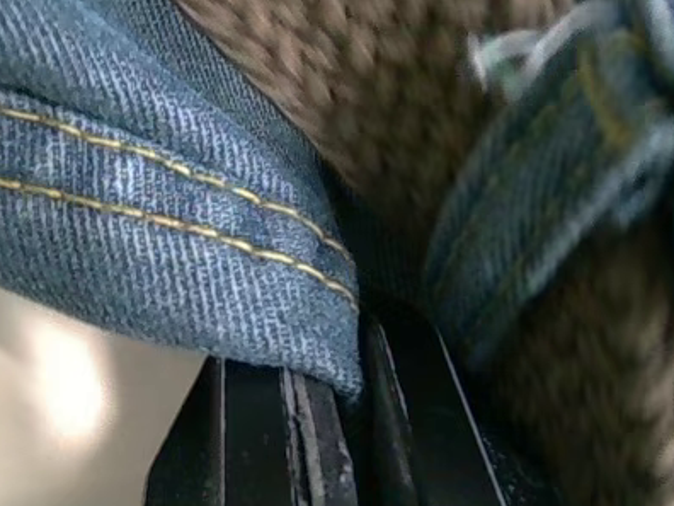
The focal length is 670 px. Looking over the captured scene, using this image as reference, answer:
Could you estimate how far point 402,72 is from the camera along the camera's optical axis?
7.2 centimetres

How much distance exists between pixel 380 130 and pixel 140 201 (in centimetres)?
2.9

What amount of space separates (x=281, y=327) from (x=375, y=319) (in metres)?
0.012

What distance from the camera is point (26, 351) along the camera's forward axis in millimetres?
81

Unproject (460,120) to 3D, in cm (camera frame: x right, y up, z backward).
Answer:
(1.2, 1.4, -7.1)

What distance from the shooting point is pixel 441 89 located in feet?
0.233

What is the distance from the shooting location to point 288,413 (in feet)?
0.210

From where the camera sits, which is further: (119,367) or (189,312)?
(119,367)

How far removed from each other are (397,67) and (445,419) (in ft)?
0.119

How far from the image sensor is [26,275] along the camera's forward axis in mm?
62

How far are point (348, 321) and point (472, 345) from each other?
0.013 metres

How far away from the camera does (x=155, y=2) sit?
74 mm

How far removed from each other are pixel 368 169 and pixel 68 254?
3.5cm

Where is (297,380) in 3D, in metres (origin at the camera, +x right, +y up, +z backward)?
(-0.004, -0.013, -0.067)

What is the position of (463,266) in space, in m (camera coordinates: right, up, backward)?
(0.012, -0.001, -0.069)

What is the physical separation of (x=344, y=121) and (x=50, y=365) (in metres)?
0.048

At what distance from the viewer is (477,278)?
6.8 centimetres

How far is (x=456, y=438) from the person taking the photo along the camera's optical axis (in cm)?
6.2

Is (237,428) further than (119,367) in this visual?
No

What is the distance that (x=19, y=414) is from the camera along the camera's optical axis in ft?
0.262
